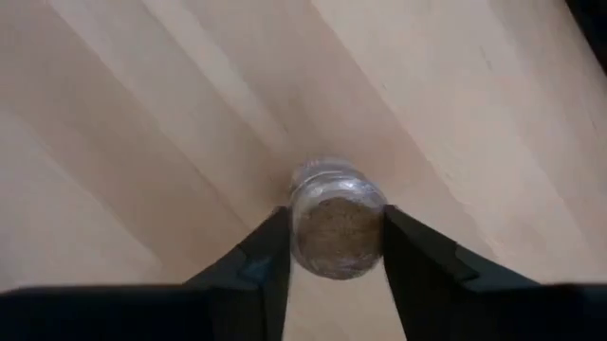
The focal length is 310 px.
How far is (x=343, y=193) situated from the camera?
3.96 inches

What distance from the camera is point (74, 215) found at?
0.16 m

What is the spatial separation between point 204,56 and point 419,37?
107mm

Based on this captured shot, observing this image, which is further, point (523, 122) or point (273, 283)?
point (523, 122)

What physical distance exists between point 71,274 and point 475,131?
8.96 inches

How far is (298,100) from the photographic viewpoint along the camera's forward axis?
0.16 metres

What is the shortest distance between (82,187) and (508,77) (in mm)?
228

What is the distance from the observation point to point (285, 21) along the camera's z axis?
0.15 meters

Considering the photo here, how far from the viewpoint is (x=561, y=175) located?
0.573 ft

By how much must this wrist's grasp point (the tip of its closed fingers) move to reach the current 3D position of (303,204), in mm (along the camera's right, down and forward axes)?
(-11, -8, -7)

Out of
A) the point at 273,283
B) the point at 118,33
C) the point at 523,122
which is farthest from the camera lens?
the point at 523,122

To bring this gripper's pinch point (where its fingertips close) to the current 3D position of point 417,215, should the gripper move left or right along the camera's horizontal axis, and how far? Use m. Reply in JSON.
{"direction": "right", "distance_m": 0.053}

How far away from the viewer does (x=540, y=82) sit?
16.5 cm

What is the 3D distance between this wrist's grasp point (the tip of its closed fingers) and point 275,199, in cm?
6.0

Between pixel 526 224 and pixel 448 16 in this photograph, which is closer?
pixel 448 16

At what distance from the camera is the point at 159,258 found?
163 mm

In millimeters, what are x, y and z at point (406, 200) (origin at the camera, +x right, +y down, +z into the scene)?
(56, 16, 170)

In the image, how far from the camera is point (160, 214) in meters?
0.16

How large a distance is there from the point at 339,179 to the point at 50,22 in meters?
0.15

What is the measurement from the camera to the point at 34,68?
0.14 meters

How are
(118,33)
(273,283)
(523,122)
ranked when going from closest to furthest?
(273,283)
(118,33)
(523,122)

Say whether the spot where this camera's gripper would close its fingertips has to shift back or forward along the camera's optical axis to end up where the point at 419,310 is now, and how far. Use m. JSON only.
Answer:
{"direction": "back", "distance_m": 0.041}

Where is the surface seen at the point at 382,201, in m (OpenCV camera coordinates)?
(0.027, 0.010, 0.105)

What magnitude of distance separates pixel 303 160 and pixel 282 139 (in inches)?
0.61

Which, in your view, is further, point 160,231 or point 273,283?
point 160,231

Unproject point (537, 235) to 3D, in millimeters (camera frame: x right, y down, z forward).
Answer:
(137, 38, 180)
